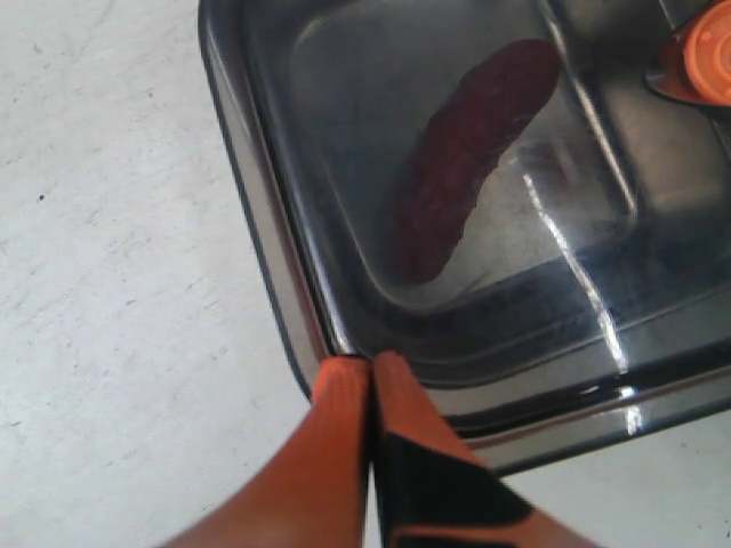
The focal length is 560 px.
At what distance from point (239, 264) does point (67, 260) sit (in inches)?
2.39

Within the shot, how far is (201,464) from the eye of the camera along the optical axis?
0.660 feet

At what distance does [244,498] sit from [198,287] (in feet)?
0.474

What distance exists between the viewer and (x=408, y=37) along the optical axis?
0.208 meters

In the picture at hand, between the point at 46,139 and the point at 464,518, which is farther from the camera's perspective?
the point at 46,139

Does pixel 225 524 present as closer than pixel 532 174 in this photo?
Yes

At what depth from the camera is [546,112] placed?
0.674 ft

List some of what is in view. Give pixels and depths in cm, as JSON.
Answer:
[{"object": "red sausage", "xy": [468, 160], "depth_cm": 19.3}, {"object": "lid", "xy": [548, 309], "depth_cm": 20.4}]

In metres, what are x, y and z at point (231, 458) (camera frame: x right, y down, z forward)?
(-0.047, 0.075, 0.202)

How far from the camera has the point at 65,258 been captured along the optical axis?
8.02 inches

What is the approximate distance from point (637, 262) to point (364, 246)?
0.322 ft

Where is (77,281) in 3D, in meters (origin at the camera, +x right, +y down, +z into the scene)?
(-0.103, 0.012, 0.203)

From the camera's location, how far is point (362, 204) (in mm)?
204

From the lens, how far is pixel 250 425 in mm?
202

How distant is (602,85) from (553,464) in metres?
0.137

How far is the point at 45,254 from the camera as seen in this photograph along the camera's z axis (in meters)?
0.204

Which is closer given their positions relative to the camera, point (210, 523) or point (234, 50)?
point (210, 523)

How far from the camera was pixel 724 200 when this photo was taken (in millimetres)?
196
